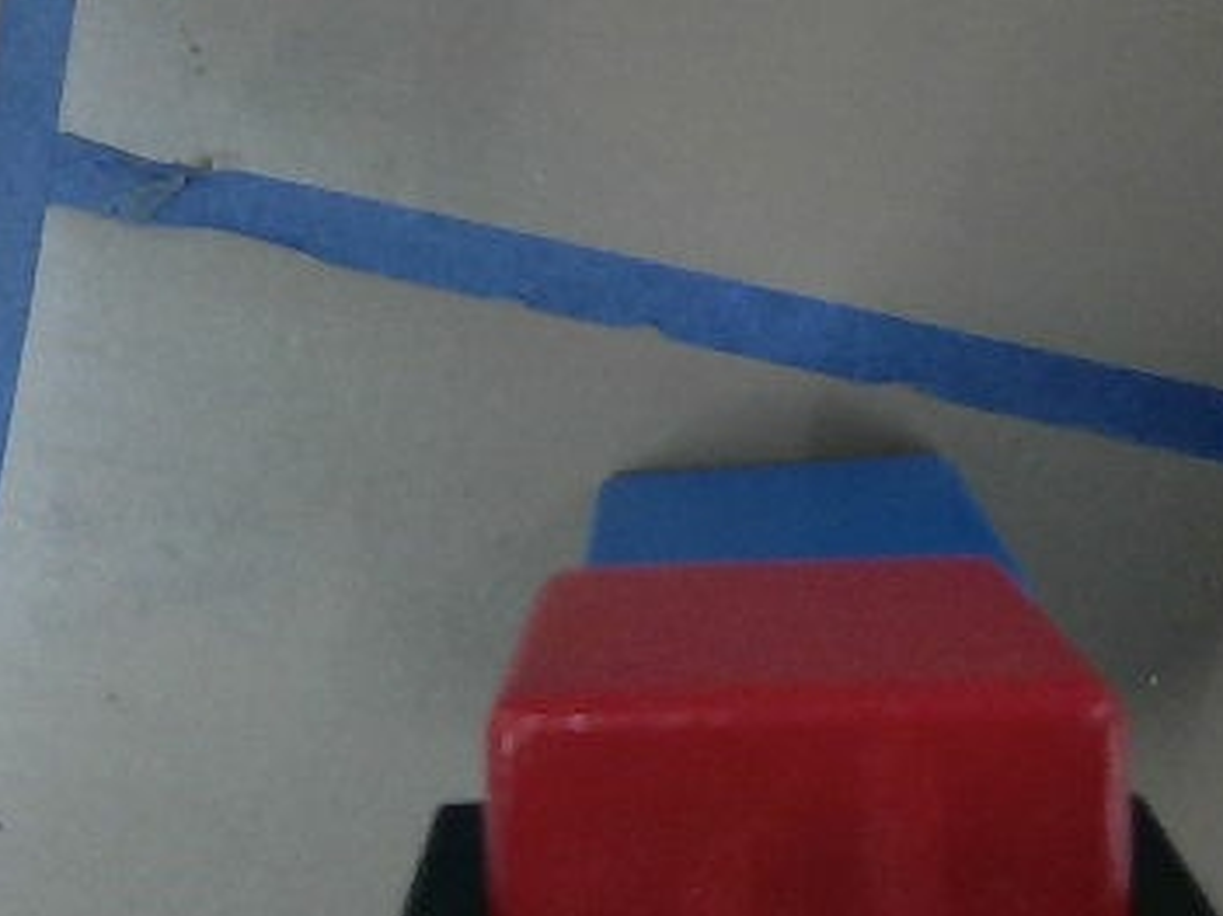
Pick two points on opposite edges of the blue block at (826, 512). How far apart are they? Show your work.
Actual size ≈ 4.8 cm
Opposite edges: (601, 507), (981, 517)
Apparent size = √((981 - 601)² + (517 - 507)²) = 380 px
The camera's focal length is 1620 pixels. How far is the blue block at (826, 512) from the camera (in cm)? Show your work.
Distance = focal length × actual size / apparent size = 1620 × 4.8 / 380 = 20.5 cm
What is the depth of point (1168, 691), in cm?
22.5
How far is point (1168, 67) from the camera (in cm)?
20.9
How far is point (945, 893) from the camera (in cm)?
12.5
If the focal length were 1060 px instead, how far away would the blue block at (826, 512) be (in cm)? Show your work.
Distance = focal length × actual size / apparent size = 1060 × 4.8 / 380 = 13.4 cm
